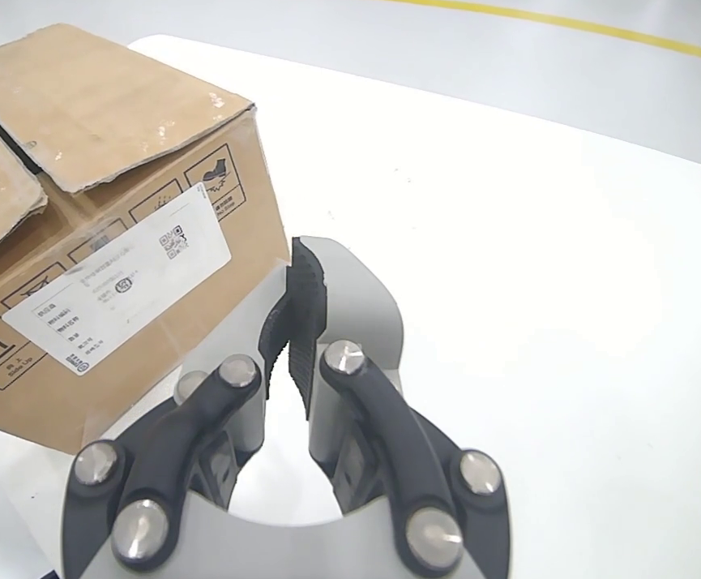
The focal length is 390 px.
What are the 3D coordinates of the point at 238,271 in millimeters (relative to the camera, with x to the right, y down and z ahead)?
(-90, -13, 293)

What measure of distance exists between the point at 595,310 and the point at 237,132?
0.968 ft

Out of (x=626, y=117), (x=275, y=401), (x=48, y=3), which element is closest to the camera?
(x=275, y=401)

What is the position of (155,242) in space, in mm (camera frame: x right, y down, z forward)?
(-119, -28, 217)

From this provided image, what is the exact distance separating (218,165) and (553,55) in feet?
6.13

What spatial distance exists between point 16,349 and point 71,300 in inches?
1.50

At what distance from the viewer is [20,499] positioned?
252 millimetres

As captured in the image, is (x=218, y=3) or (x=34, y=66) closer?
(x=34, y=66)

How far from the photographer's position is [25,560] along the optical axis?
0.47 meters

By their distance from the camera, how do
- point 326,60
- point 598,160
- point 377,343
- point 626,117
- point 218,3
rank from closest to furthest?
point 377,343, point 598,160, point 626,117, point 326,60, point 218,3

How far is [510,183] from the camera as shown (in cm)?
39.7

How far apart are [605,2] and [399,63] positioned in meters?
1.13

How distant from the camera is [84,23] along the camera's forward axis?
7.138 ft

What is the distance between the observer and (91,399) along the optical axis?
0.811 feet

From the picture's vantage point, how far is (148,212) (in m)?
0.20

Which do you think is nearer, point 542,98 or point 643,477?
point 643,477

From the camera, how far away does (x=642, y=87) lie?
1466mm

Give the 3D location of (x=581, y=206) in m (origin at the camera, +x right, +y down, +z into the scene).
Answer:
(0.209, -0.076, 0.377)

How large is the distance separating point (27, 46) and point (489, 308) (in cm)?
45.1

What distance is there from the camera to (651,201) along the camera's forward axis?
1.239 feet

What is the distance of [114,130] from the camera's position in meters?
0.21

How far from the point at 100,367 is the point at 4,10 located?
4.20 m

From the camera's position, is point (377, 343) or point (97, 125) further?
point (97, 125)
